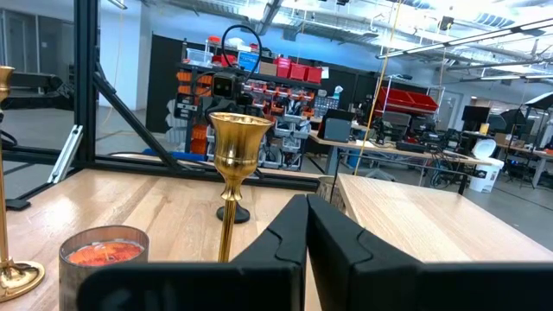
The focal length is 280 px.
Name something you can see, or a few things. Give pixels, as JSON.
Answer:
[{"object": "gold candle stick holder", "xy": [236, 137]}]

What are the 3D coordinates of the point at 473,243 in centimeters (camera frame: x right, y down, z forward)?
(18.7, 8.2, 26.2)

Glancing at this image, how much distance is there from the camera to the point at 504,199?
3.93 metres

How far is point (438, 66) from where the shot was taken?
4876 mm

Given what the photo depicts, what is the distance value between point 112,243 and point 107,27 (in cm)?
457.3

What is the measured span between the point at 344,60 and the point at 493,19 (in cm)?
220.6

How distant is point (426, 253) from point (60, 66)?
5.12 m

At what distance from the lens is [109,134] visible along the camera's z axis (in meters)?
3.45

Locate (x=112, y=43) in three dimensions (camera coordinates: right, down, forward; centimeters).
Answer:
(-230.0, -158.5, 386.0)

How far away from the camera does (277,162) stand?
2397 millimetres

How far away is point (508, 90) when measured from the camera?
487.5 centimetres

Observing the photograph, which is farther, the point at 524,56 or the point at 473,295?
the point at 524,56

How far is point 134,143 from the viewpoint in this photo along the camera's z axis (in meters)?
3.26

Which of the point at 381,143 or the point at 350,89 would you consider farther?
the point at 350,89

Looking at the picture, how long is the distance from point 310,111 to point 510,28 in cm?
395.9

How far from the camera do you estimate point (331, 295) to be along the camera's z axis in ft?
0.24

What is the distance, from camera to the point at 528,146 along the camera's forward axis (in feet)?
15.84

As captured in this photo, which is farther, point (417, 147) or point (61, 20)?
point (61, 20)
